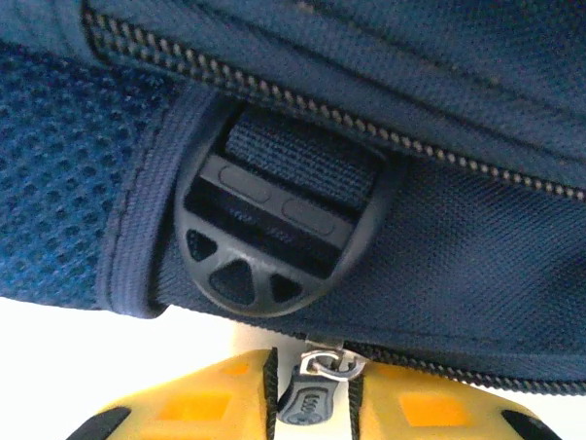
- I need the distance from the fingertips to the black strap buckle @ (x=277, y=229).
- 5.0 centimeters
